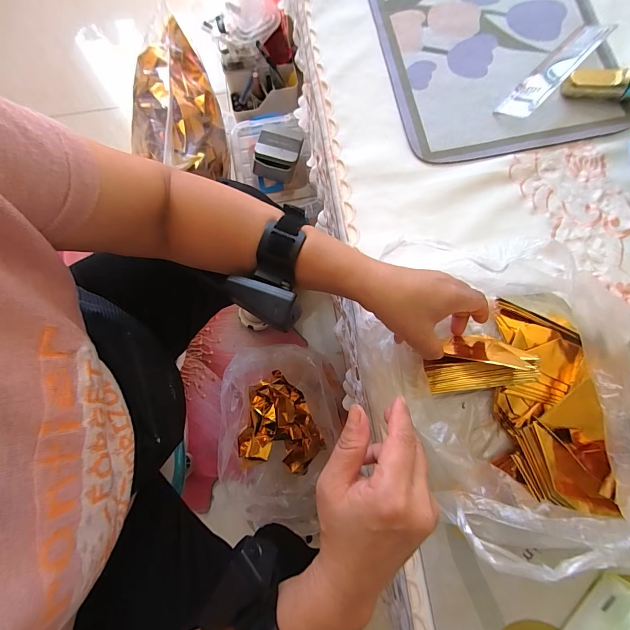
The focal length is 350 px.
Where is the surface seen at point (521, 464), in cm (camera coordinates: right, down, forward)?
(18.4, 13.3, 31.0)

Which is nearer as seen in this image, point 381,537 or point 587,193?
point 381,537

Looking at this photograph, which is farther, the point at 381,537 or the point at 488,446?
the point at 488,446

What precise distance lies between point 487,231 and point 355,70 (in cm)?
27.0

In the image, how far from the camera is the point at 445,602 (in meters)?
0.323

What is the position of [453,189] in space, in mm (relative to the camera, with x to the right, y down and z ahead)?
(163, -148, 414)

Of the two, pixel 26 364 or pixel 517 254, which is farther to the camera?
pixel 517 254

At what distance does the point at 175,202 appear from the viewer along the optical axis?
304mm

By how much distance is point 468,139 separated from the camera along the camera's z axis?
16.81 inches

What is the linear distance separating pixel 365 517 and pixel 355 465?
1.23 inches

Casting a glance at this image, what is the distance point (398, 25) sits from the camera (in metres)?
0.469

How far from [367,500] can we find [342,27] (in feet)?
1.847

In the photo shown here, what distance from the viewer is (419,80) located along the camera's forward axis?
1.466 feet

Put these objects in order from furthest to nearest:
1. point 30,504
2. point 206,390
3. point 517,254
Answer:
point 206,390
point 517,254
point 30,504

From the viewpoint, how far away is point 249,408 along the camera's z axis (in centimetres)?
63.1

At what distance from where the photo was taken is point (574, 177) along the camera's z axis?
1.374ft

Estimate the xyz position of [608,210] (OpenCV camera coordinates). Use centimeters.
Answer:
(34.4, -12.2, 40.9)

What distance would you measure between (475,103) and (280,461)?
2.067ft

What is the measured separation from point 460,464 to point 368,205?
28.9cm

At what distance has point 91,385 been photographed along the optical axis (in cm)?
25.8

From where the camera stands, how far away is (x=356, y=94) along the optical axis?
1.466ft

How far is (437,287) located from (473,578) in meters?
0.277

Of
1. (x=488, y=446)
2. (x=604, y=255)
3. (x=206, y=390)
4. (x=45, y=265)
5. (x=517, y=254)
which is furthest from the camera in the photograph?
(x=206, y=390)
